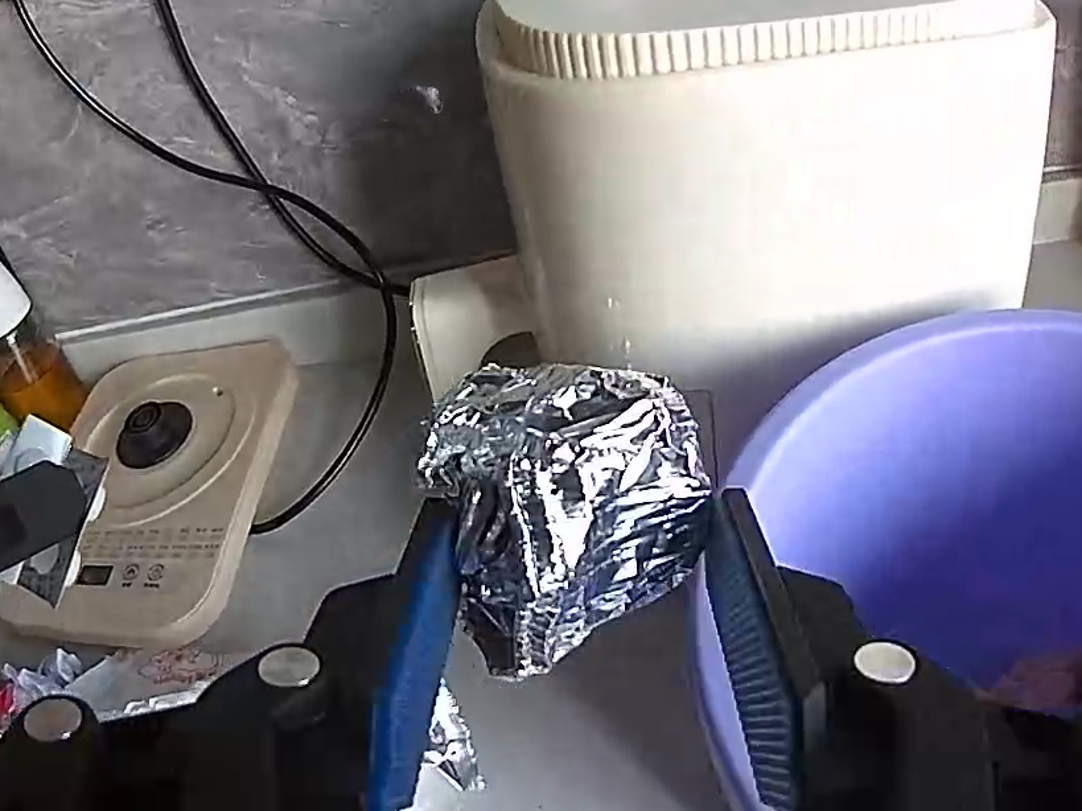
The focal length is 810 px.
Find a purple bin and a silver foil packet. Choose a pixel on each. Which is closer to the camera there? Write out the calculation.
Purple bin: pixel (1008, 486), depth ≈ 25.4 cm
Silver foil packet: pixel (575, 474), depth ≈ 11.5 cm
Depths: 11.5 < 25.4
Closer to the camera: silver foil packet
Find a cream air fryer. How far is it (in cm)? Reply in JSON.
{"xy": [773, 123], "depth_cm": 21.5}
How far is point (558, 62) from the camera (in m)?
0.22
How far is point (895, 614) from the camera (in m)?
0.28
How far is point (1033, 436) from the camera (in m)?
0.24
